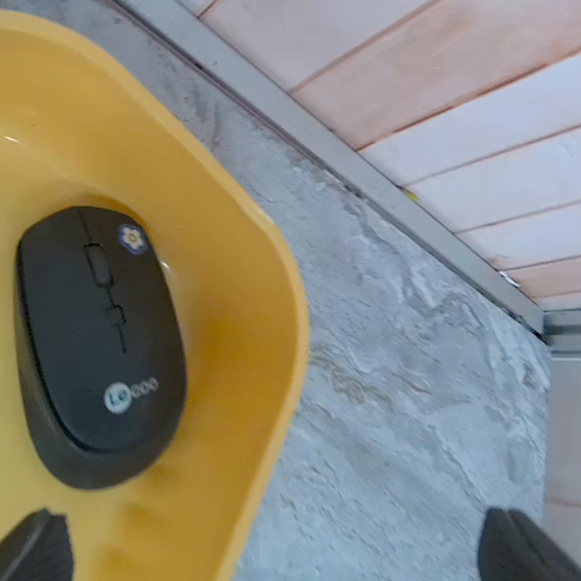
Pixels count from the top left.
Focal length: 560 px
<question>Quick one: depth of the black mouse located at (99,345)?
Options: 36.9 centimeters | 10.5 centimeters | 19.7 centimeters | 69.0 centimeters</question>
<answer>19.7 centimeters</answer>
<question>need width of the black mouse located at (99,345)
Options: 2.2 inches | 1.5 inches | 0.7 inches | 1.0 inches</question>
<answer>2.2 inches</answer>
